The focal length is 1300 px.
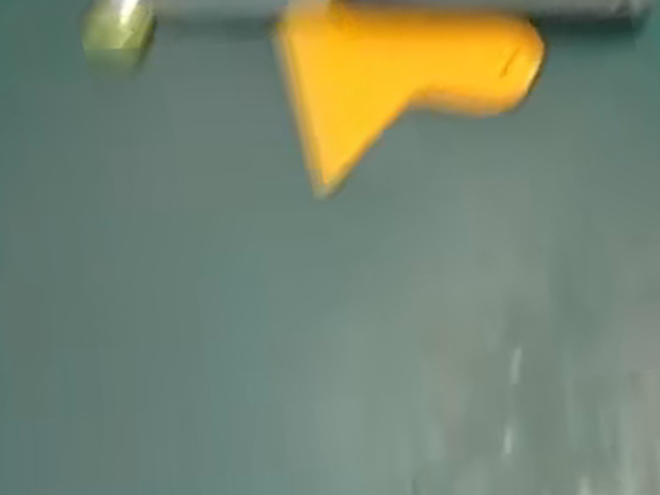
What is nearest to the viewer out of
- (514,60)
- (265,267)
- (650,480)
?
(650,480)

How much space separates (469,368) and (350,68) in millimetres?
138

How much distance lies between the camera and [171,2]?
0.57 m

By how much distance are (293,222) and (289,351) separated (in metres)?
0.06

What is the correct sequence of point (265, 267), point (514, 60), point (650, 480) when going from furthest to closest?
point (265, 267) → point (514, 60) → point (650, 480)

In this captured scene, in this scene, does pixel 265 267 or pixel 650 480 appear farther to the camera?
pixel 265 267

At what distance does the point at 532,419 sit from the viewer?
0.48 m

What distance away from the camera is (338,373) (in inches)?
24.23

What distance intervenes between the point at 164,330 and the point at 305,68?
15.8 centimetres

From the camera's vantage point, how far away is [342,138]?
542 mm

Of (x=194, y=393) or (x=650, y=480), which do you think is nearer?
(x=650, y=480)

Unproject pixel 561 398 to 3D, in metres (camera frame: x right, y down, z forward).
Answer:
(0.086, 0.056, 0.481)

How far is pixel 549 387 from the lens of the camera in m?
0.48

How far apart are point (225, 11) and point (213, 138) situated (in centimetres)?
7.6

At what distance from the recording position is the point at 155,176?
2.066ft

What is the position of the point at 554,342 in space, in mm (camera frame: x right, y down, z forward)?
(84, 36, 488)

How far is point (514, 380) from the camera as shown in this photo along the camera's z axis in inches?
19.09

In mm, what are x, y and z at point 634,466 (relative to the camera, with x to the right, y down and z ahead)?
(111, 80, 474)

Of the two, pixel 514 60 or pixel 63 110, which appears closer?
pixel 514 60

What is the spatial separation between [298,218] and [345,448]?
0.11 m

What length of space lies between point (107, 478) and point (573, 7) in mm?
304

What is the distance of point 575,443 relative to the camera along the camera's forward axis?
47.7cm

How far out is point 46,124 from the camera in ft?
2.06
